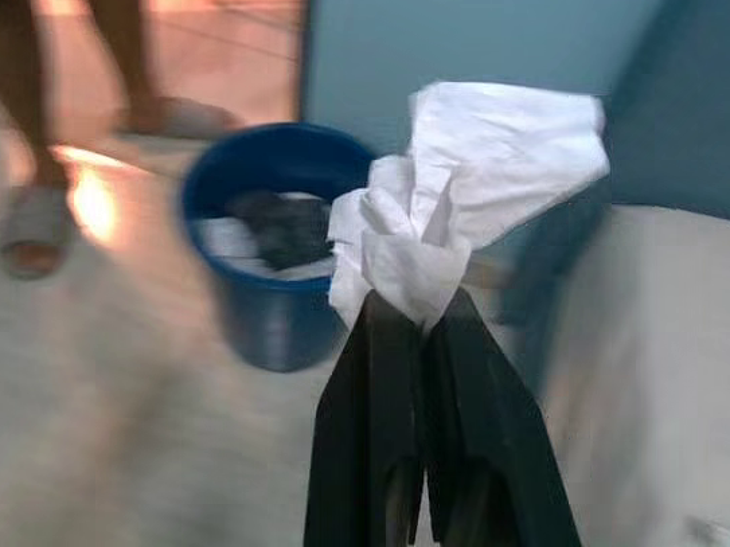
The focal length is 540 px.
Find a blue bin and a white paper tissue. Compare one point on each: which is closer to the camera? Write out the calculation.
Blue bin: at (268, 339), depth ≈ 73.6 cm
White paper tissue: at (498, 153), depth ≈ 9.3 cm
Comparison: 9.3 < 73.6
Closer to the camera: white paper tissue
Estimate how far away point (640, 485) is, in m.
0.36
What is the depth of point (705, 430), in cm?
36.1
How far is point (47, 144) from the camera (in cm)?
92.6
